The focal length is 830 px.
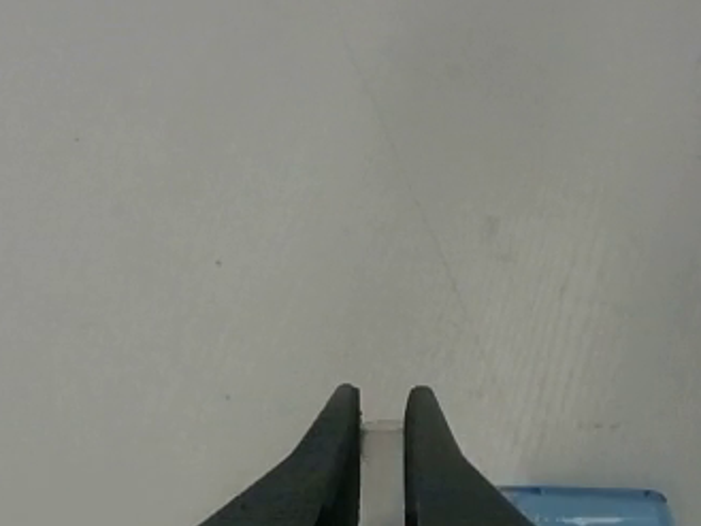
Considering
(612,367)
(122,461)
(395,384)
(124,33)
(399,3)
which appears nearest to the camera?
(612,367)

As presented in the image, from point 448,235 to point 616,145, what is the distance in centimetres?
6.9

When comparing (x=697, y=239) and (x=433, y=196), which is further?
(x=433, y=196)

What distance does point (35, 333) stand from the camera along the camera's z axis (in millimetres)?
344

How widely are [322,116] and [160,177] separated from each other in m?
0.07

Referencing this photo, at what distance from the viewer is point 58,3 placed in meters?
0.39

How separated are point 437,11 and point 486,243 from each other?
9.9 centimetres

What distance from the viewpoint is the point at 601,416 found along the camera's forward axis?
10.62 inches

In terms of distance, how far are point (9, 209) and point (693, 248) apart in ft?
0.91

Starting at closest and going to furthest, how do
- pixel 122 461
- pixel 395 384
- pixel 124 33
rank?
pixel 395 384
pixel 122 461
pixel 124 33

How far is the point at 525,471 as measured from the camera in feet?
0.89

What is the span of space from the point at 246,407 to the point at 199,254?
65 mm

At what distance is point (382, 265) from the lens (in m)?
0.31

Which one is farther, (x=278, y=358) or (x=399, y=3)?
(x=399, y=3)

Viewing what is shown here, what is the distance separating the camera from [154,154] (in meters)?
0.35

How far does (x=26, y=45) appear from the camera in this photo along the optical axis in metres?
0.39

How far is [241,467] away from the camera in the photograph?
30.2cm

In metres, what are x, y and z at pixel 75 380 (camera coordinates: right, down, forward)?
(-0.107, 0.046, 0.333)

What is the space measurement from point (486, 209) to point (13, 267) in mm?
197

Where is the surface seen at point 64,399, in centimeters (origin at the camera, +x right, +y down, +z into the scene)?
(-11.1, 5.3, 33.1)

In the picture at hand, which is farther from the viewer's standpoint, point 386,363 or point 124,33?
point 124,33

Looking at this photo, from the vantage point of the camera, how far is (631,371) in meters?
0.27

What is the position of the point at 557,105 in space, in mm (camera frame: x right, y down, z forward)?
(77, -58, 306)
